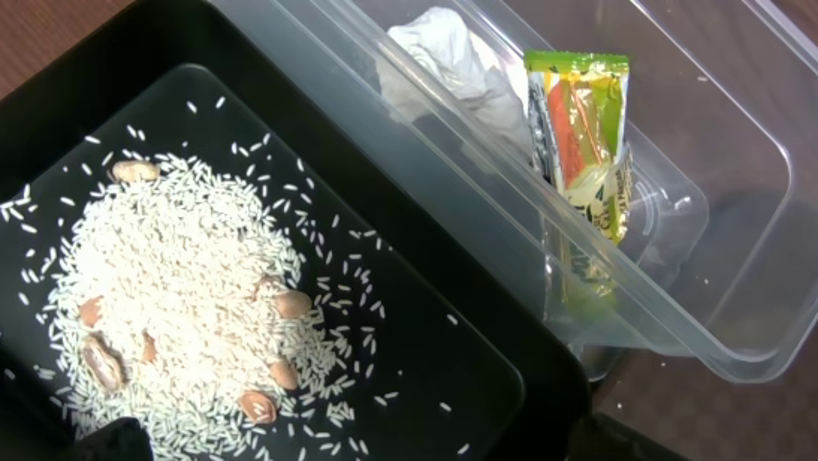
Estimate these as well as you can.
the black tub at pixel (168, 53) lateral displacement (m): left: 0.091
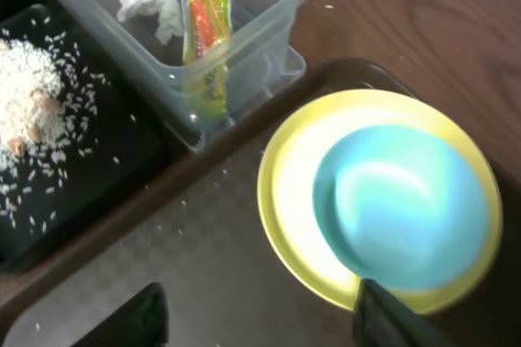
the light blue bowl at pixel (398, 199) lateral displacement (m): right: 0.115
